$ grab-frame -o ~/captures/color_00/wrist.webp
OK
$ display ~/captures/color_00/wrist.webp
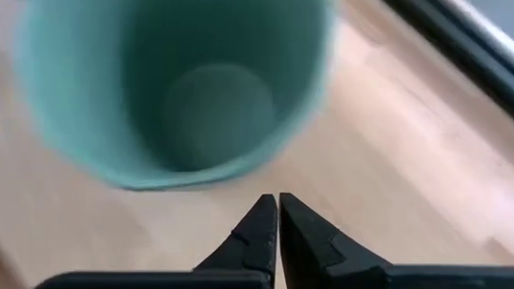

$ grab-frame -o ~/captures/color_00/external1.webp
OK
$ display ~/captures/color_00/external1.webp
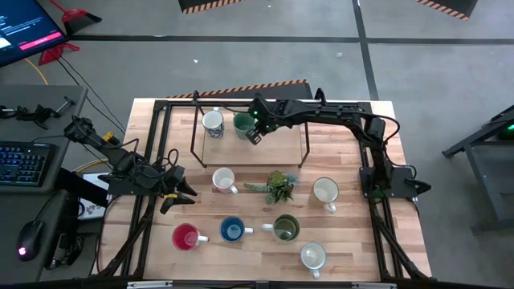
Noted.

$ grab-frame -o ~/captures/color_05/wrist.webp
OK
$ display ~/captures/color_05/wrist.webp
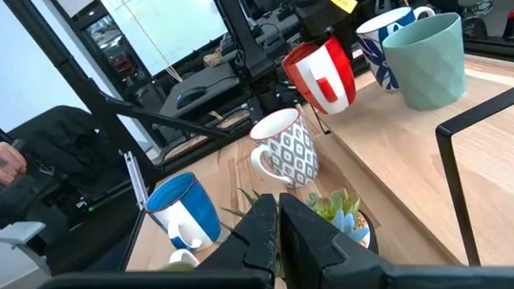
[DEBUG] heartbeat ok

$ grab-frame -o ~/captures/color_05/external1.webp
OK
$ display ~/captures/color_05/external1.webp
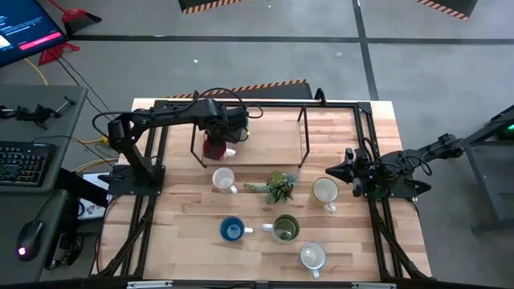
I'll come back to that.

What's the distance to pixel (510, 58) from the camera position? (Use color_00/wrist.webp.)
Pixel (510, 58) appears at a camera distance of 0.216 m.
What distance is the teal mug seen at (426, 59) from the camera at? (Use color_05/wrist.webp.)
Along the camera's viewing axis, the teal mug seen at (426, 59) is 0.377 m out.
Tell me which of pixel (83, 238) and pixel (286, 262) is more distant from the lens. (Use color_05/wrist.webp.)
Of the two, pixel (83, 238) and pixel (286, 262), the farther is pixel (83, 238).
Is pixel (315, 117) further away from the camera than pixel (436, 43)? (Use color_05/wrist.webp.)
Yes
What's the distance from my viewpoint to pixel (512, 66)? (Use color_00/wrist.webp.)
In camera coordinates, pixel (512, 66) has a depth of 0.216 m.
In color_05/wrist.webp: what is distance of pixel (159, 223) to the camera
The range from the camera to pixel (159, 223) is 0.435 m.
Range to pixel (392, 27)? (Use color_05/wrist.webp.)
Pixel (392, 27) appears at a camera distance of 0.456 m.
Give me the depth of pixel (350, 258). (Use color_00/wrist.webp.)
From where the picture was taken, pixel (350, 258) is about 0.063 m away.
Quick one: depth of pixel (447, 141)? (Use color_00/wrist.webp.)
The photo places pixel (447, 141) at a depth of 0.220 m.
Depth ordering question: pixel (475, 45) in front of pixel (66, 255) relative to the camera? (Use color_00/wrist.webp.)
No
